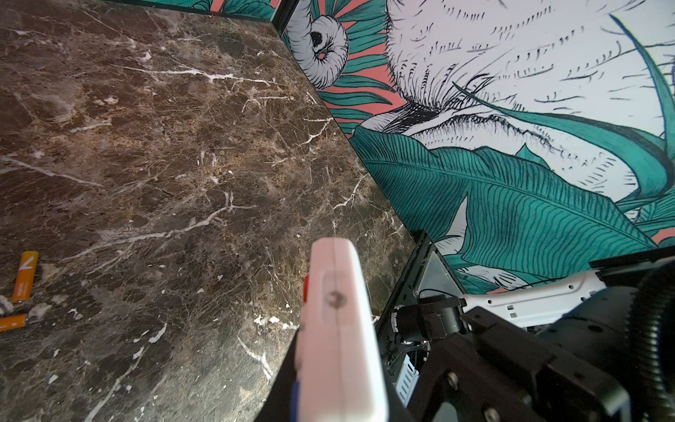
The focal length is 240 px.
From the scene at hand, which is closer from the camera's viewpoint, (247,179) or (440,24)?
(247,179)

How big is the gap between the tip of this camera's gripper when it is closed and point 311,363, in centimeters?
3.6

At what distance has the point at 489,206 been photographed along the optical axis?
1.990 feet

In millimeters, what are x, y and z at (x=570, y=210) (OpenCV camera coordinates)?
(530, 14, 522)

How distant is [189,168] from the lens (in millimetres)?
366

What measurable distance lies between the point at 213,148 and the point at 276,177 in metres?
0.118

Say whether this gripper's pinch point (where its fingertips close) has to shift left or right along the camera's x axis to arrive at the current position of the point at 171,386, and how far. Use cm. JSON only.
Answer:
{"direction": "left", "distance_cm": 4.6}

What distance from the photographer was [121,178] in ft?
1.005

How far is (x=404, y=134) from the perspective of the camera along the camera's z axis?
0.651 meters

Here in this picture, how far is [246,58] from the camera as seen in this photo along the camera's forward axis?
0.542 metres

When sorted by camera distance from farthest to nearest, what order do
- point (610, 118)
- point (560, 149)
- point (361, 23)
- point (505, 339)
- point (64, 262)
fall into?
point (361, 23) > point (560, 149) > point (610, 118) > point (64, 262) > point (505, 339)

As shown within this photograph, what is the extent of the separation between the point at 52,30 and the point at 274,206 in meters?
0.376

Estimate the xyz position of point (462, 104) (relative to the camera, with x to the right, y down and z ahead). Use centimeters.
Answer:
(30.7, -21.7, 55.2)

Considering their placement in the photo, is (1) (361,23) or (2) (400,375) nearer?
(2) (400,375)

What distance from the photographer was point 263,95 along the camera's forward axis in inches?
20.81

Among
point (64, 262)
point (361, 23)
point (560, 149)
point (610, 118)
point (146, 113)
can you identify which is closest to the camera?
point (64, 262)

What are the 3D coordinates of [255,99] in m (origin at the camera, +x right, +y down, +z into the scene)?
(-0.160, -0.209, 0.508)

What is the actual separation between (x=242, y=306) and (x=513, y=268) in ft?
2.260

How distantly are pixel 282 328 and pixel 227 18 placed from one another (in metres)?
0.639

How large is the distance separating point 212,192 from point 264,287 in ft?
0.525

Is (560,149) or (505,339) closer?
(505,339)

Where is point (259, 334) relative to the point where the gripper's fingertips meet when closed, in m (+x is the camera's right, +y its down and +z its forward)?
(-0.100, 0.122, 0.242)

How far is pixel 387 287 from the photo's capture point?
21.13 inches

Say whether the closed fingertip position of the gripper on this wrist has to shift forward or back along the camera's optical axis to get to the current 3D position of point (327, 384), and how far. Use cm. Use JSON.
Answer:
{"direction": "back", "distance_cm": 3.8}

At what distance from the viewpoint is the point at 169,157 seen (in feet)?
1.159

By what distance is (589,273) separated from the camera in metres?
0.345

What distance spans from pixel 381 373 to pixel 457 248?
0.741m
